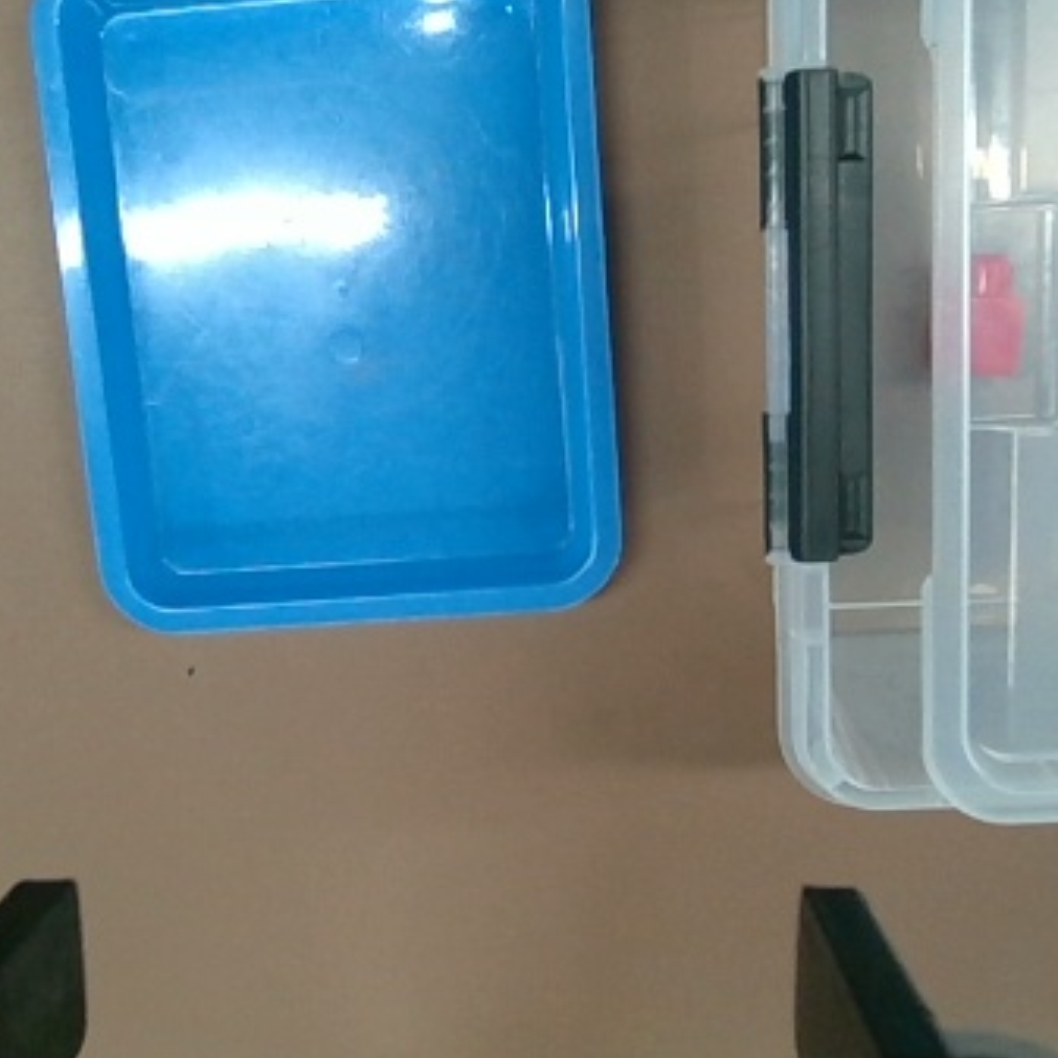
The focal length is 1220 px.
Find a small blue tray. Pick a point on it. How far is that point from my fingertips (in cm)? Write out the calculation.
Where the fingertips would meet: pixel (438, 960), depth ≈ 16.4 cm
Small blue tray: pixel (321, 139), depth ≈ 60.2 cm
Forward = object depth − fingertip depth = 60.2 − 16.4 = 43.8 cm
Right of the fingertips ≈ -8.5 cm
Down from the fingertips ≈ -24.1 cm
Distance = √(forward² + right² + down²) = √(43.8² + (-8.5)² + (-24.1)²) = 50.7 cm
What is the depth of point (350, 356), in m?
0.62
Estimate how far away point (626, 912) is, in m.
0.67
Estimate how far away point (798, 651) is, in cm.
47.0
